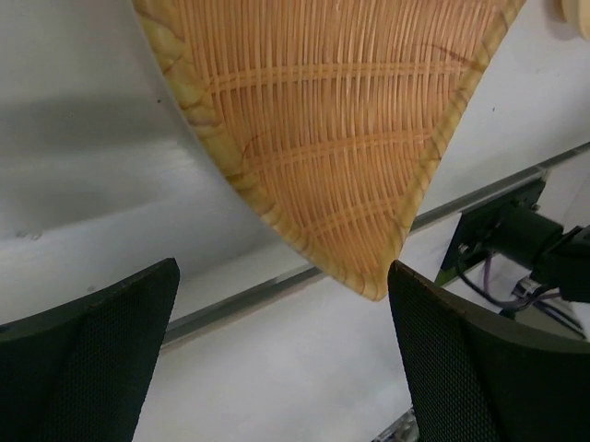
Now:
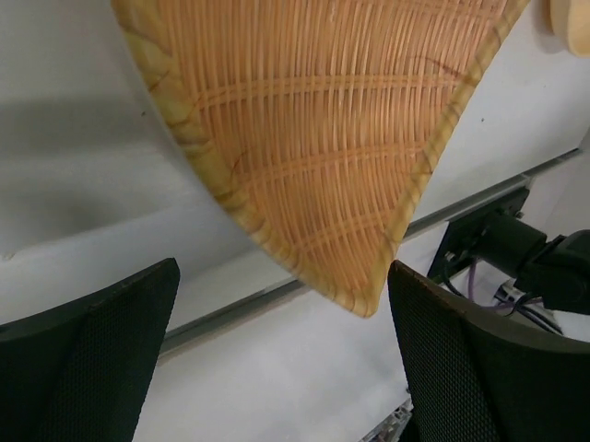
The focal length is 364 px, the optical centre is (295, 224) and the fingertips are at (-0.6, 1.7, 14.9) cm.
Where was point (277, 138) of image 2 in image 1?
[286, 124]
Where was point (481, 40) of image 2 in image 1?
[488, 25]
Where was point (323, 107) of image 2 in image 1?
[330, 94]
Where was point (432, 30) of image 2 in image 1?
[438, 17]
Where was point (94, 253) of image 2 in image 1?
[104, 238]
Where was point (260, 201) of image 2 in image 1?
[270, 184]
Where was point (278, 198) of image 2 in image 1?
[288, 183]
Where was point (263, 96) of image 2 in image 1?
[272, 83]
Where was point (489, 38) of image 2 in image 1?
[495, 23]
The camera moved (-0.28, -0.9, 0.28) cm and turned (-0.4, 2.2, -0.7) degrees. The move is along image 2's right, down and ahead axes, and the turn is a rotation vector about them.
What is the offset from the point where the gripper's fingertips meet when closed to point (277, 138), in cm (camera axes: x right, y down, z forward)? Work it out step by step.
Same point in image 1: (286, 124)
Lens distortion: small
Without the rotation = (286, 124) rotated by (0.4, -2.2, 0.7) degrees = (273, 121)
Parallax in y = 121 - 138 = -17 px
Pixels from centre = 121 - 224 = -103 px
Depth = (focal length * move down - pixels from centre * move ahead) / parallax = (364 * (-0.9) - (-103) * 0.28) / (-17) = (-327.6 - (-28.84)) / (-17) = -298.76 / (-17) = 17.6 cm
Right of the camera = (x - centre x) * depth / focal length = (277 - 295) * 17.6 / 364 = -0.9 cm
Down from the camera = (y - centre y) * depth / focal length = (138 - 224) * 17.6 / 364 = -4.2 cm
From the fingertips = (right, down, depth) - fingertips = (-0.9, -4.2, 17.6) - (-0.6, 1.7, 14.9) = (-0.3, -5.9, 2.7) cm
Between the fingers? no
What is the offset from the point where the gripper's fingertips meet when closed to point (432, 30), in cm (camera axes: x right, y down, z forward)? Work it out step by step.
Same point in image 1: (438, 17)
Lens distortion: small, but there's too little parallax to triangulate reliably
Depth by eye ~ 19.1 cm
Right of the camera ~ 7.3 cm
Down from the camera ~ -10.3 cm
From the fingertips = (right, down, depth) - fingertips = (7.3, -10.3, 19.1) - (-0.6, 1.7, 14.9) = (7.9, -12.0, 4.2) cm
Between the fingers? no
